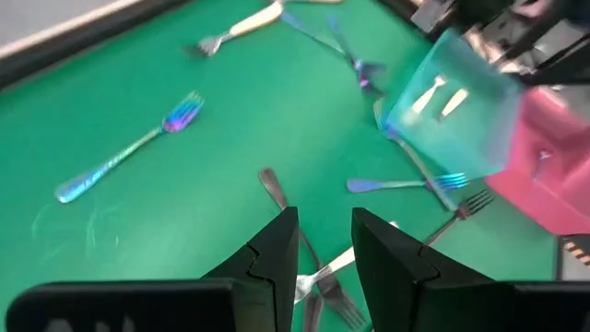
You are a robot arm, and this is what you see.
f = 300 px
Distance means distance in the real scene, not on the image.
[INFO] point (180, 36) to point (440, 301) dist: 46.4 cm
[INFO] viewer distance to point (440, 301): 5.2 cm
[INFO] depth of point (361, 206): 40.3 cm
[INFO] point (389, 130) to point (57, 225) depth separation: 19.9 cm
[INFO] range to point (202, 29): 43.9 cm
